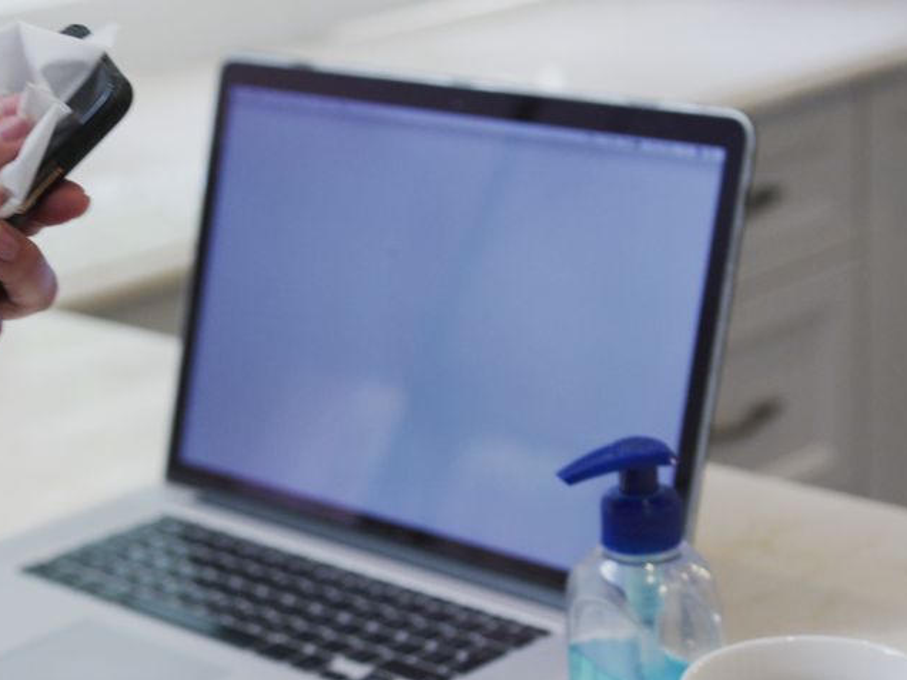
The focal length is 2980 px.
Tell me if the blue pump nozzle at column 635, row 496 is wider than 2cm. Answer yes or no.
yes
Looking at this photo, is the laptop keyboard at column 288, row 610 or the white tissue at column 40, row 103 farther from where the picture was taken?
the laptop keyboard
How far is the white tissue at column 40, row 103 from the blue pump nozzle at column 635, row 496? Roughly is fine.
25cm
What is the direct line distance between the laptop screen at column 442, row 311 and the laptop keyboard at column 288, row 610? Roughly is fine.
14cm
